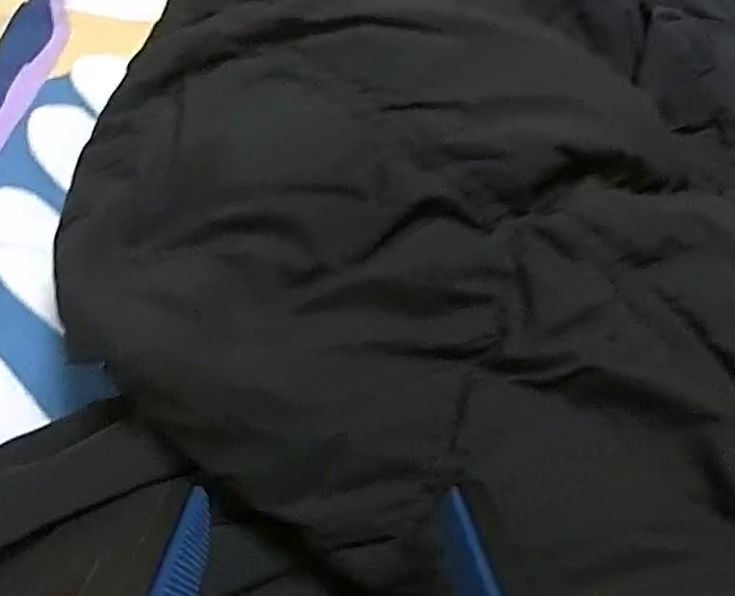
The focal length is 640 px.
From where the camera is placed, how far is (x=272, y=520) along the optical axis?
0.16 metres

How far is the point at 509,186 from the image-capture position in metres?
0.18

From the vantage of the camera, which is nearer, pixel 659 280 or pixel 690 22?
pixel 659 280

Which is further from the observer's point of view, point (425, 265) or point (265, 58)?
point (265, 58)

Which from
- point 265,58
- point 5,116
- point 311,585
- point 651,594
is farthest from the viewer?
point 5,116

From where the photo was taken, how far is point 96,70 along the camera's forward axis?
0.29 meters

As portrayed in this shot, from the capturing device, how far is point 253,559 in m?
0.16

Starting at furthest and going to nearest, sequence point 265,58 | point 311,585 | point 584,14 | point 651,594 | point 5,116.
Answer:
1. point 584,14
2. point 5,116
3. point 265,58
4. point 311,585
5. point 651,594

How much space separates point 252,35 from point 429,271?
10.1 centimetres

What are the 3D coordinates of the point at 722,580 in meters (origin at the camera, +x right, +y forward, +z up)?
(0.091, 0.132, -0.069)

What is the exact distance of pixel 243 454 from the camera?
153mm

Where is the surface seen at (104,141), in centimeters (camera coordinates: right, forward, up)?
(-9.1, 20.6, 5.6)

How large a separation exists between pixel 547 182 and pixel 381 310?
6.3 cm

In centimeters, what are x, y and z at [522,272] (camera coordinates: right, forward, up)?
(4.1, 16.8, 0.7)

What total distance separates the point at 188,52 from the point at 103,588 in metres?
0.18

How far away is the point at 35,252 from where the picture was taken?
0.764 ft

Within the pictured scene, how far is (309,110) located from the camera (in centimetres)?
18.4

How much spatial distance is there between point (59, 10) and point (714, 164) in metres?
0.37

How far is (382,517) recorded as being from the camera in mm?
148

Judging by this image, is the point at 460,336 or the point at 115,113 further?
the point at 115,113

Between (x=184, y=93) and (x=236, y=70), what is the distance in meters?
0.02

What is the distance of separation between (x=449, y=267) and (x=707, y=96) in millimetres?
252

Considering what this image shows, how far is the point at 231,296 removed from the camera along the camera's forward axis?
166 millimetres
